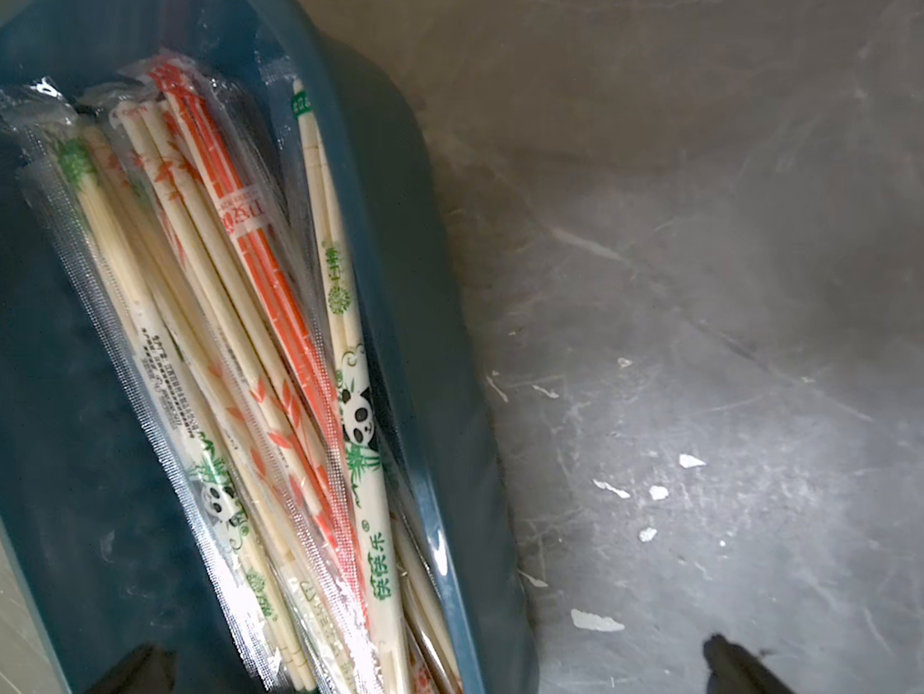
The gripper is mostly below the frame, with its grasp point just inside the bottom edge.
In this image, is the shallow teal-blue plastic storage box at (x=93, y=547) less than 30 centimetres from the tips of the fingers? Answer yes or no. yes
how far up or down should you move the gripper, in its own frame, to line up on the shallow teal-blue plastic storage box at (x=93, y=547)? down 5.7 centimetres
